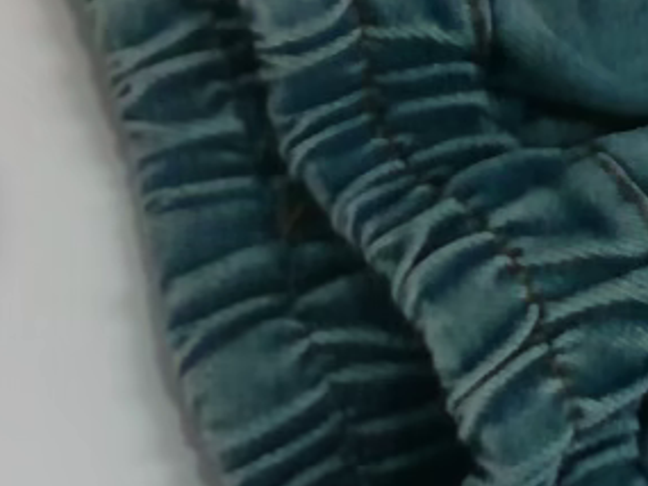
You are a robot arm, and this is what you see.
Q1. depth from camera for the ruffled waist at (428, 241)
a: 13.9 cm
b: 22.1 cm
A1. b

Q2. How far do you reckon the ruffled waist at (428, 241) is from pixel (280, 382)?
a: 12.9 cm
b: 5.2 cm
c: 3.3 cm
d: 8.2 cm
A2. c

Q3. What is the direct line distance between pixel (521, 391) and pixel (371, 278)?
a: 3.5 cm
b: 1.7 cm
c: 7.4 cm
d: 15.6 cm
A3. a

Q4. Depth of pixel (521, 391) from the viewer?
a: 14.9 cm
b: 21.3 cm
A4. b

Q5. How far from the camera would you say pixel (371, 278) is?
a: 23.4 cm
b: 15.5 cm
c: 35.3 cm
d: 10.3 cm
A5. a

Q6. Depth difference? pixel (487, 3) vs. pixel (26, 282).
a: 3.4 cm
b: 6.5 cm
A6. a

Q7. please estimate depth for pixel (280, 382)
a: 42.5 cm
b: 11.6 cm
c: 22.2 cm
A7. c

